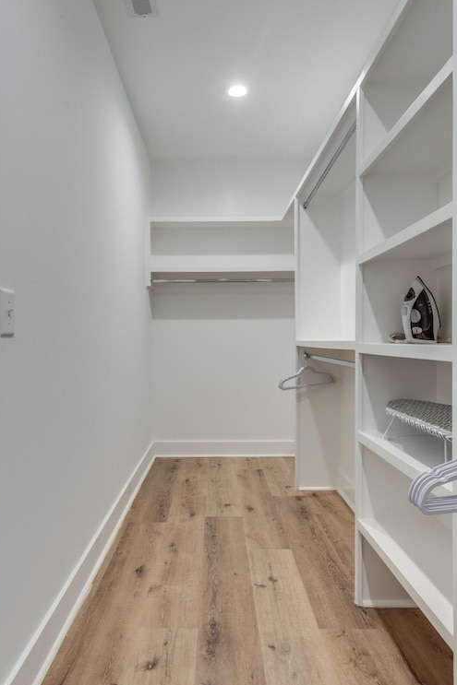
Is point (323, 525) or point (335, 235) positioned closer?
point (323, 525)

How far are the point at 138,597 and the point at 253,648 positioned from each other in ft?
1.69

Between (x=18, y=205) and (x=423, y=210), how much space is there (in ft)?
4.48

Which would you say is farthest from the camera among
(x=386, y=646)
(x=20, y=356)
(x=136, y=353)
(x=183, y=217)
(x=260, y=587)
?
(x=183, y=217)

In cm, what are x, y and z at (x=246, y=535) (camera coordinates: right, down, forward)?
(9, 100, 230)

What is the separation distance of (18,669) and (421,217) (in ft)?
6.22

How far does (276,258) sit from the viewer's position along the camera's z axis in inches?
151

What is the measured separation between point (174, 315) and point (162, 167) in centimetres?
128

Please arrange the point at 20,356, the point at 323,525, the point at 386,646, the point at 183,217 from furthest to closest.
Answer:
the point at 183,217 → the point at 323,525 → the point at 386,646 → the point at 20,356

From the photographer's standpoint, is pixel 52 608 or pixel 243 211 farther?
pixel 243 211

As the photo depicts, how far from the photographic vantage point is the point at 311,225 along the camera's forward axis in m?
3.05

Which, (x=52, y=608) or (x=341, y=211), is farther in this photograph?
(x=341, y=211)

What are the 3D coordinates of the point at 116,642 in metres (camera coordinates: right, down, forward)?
(-0.37, 1.00, 1.46)

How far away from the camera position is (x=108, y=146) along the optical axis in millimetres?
2250

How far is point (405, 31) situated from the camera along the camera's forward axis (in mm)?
1366

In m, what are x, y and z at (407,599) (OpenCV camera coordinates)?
(0.67, 0.97, 1.70)

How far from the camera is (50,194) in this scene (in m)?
1.45

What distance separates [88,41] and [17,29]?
82 cm

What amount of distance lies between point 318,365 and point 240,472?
102cm

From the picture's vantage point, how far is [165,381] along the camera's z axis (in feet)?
12.6

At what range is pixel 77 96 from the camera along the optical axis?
1748 millimetres

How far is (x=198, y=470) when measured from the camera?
3429 mm

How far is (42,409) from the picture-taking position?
54.1 inches
